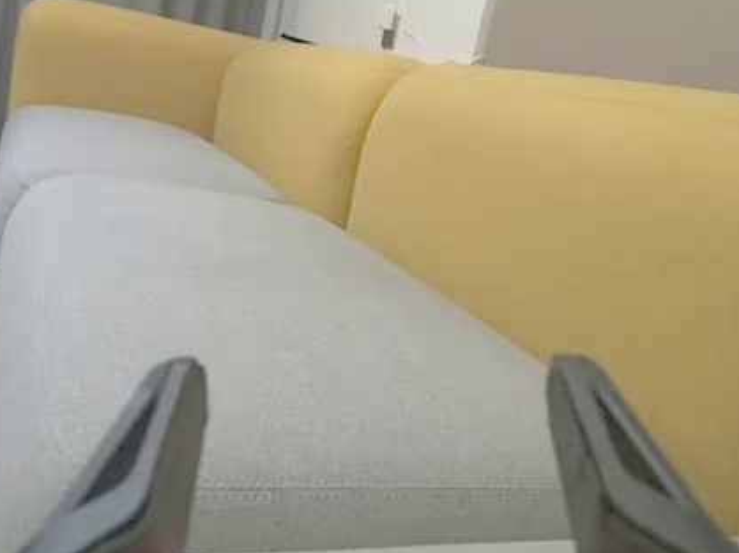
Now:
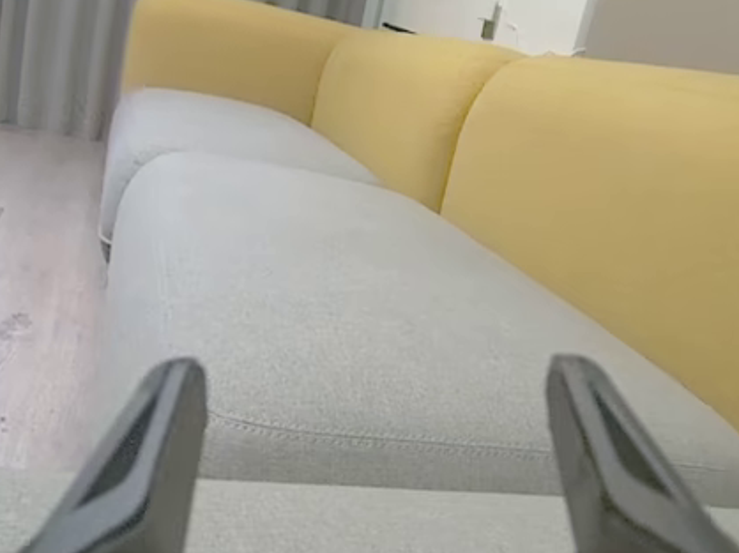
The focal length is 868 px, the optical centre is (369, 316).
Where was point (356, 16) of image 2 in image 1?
[253, 28]
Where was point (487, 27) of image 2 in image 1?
[386, 36]
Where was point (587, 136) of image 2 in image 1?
[489, 146]
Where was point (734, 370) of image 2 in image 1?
[647, 383]
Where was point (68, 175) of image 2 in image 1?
out of view
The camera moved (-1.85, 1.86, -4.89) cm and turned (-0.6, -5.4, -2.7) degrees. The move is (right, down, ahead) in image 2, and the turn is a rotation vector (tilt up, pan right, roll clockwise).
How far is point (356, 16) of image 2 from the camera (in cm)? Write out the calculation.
In image 1: (253, 28)
Lens distortion: small
Corrected for the turn = (253, 28) rotated by (0.6, 5.4, 2.7) degrees = (349, 17)
Parallax in x = 349 - 356 = -7 px, too small to triangulate
Depth by eye ~ 355.2 cm
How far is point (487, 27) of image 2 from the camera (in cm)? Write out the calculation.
In image 1: (386, 36)
Lens distortion: small
Corrected for the turn = (386, 36) rotated by (0.6, 5.4, 2.7) degrees = (482, 27)
Parallax in x = 482 - 487 = -5 px, too small to triangulate
Depth by eye ~ 234.4 cm
